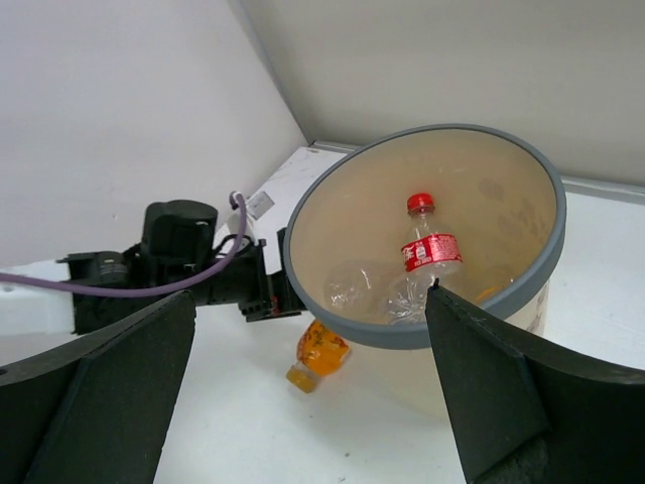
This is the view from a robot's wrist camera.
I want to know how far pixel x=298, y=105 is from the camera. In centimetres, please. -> Approximately 96.8 cm
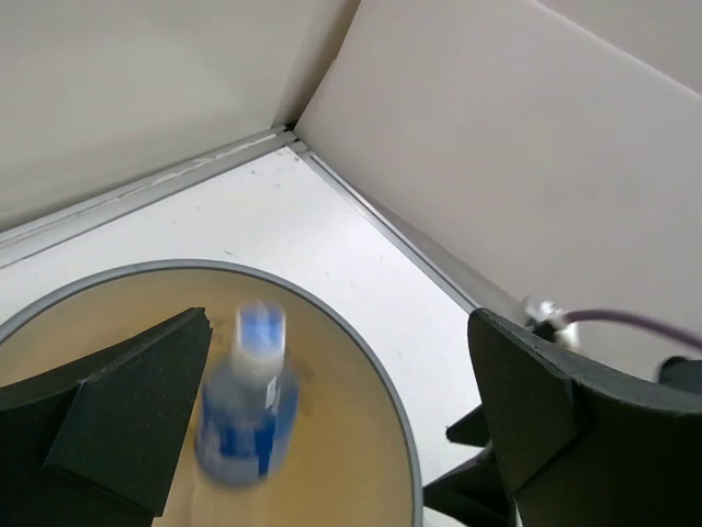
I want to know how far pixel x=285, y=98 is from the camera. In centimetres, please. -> Approximately 77.4 cm
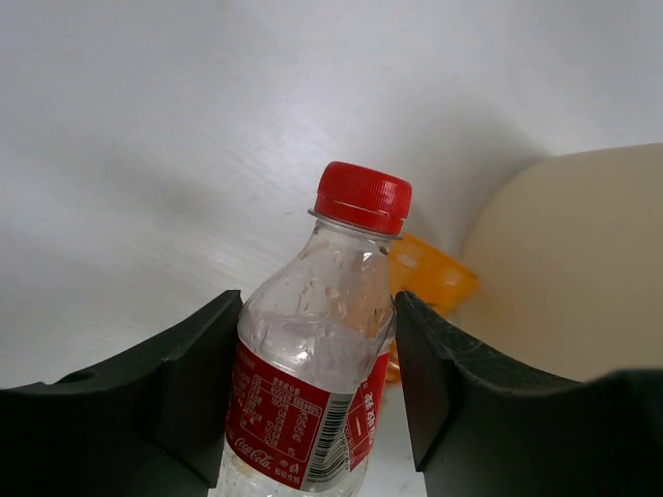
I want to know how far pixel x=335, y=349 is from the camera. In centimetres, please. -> Approximately 11.5 cm
